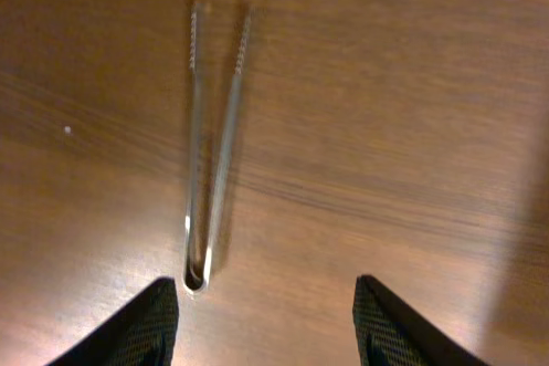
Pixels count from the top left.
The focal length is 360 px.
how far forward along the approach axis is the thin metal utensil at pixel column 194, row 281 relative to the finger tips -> 6.6 inches
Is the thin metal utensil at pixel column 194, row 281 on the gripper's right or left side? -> left
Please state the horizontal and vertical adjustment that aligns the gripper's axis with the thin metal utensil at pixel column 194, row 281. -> 2.5 inches to the left; 6.1 inches down
